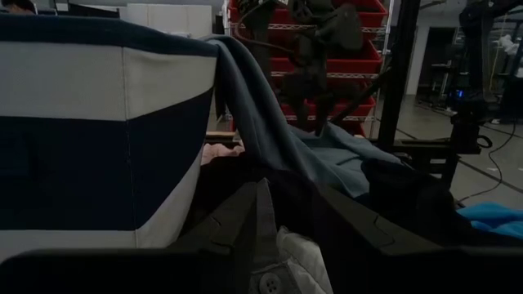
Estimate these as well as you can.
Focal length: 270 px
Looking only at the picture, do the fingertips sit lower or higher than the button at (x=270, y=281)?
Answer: higher
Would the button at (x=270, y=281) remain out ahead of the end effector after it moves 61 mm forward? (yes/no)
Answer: no
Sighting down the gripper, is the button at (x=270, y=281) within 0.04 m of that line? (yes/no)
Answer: no
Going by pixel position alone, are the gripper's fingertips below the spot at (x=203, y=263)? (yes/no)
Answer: no
